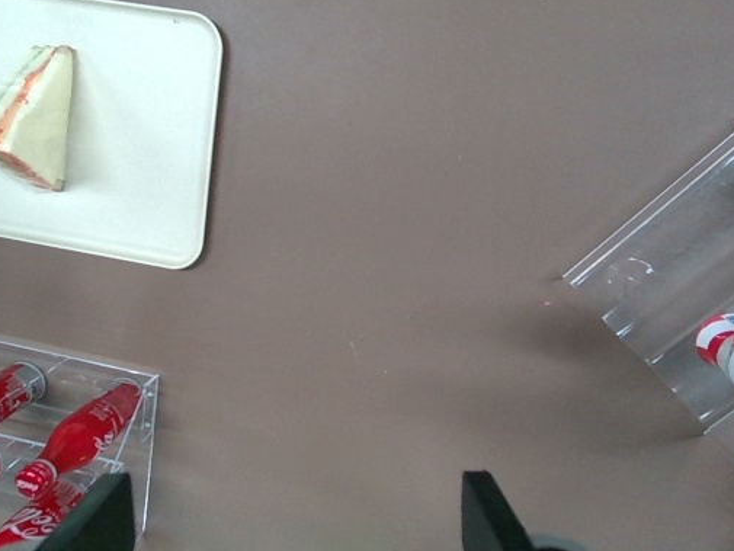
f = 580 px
the spot at pixel (662,381) distance to camera	0.621 m
camera range to the sandwich at (23,117)	0.514 m
the cream tray at (138,154) ↔ the sandwich at (23,117) distance	0.108 m
depth of the cream tray at (138,154)	0.588 m
the spot at pixel (39,147) distance from viewpoint	0.539 m
the spot at pixel (371,496) depth from viewpoint	0.666 m
the spot at pixel (391,448) depth (from camera)	0.652 m
sensor-to-spot at pixel (330,339) distance	0.627 m
